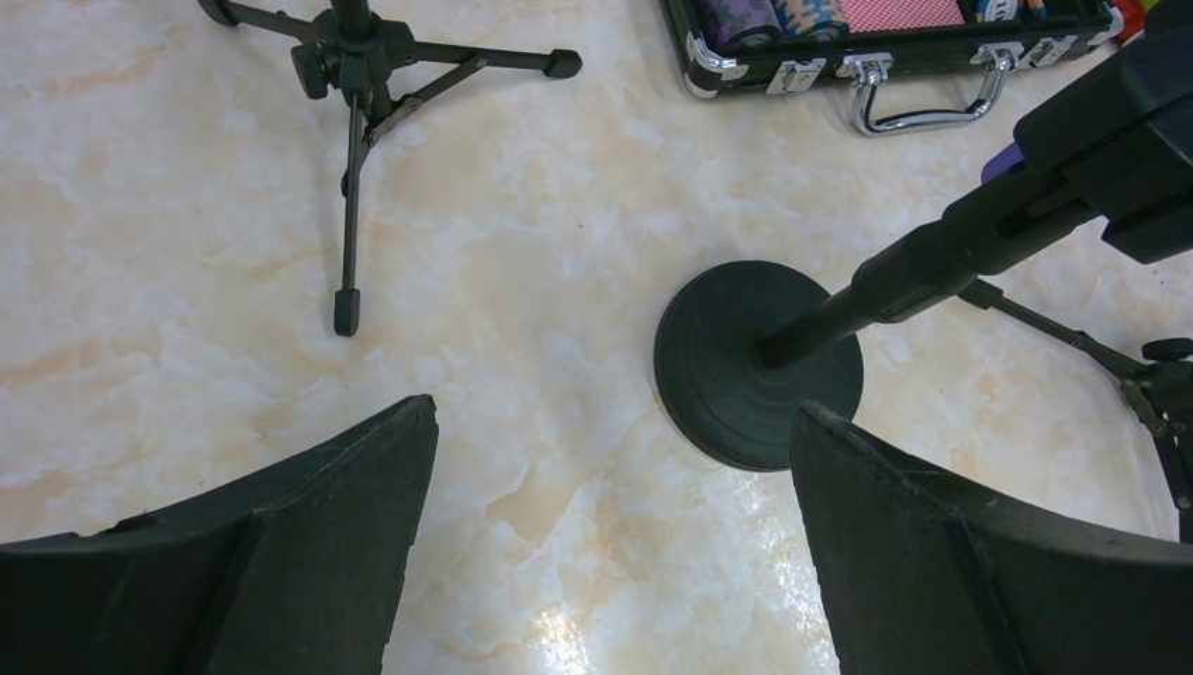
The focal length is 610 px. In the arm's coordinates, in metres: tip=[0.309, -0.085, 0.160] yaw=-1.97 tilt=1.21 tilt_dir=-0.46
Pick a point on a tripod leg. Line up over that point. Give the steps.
Tripod leg: pixel (345, 319)
Going straight down, the gripper lands at: (560, 479)
Offset right in the image ≈ -0.101 m
Offset up in the image ≈ 0.068 m
Image right, in the arm's axes = (cos(yaw), sin(yaw)) = (cos(-1.97), sin(-1.97)) = (-0.389, -0.921)
Image up, in the arm's axes = (-sin(yaw), cos(yaw)) = (0.921, -0.389)
Move = offset right × image right + offset up × image up = -0.101 × (-0.389, -0.921) + 0.068 × (0.921, -0.389) = (0.102, 0.067) m
New position = tip + move = (0.309, -0.085) + (0.102, 0.067) = (0.411, -0.018) m
Distance to move = √(0.102² + 0.067²) = 0.122 m
Already lined up (within 0.02 m)? 0.122 ≥ 0.02, so no
